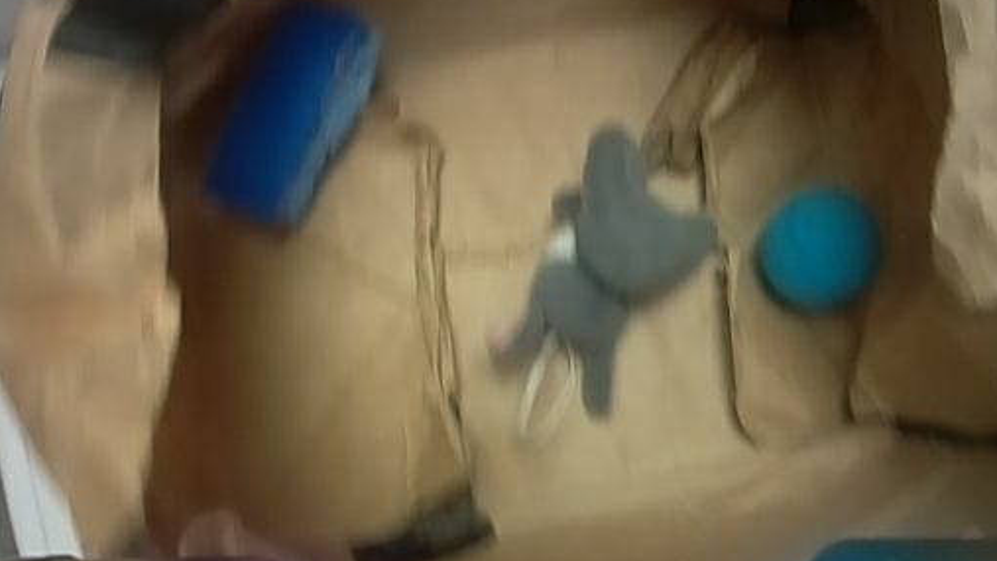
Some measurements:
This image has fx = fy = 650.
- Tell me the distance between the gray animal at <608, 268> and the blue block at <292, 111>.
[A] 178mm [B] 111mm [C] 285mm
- B
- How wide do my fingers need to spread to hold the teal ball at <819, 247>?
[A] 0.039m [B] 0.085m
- A
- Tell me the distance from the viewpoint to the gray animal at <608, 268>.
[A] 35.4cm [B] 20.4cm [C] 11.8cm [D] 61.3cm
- B
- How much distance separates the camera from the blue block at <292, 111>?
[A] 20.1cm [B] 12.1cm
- A
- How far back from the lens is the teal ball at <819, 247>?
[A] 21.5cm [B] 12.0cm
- A
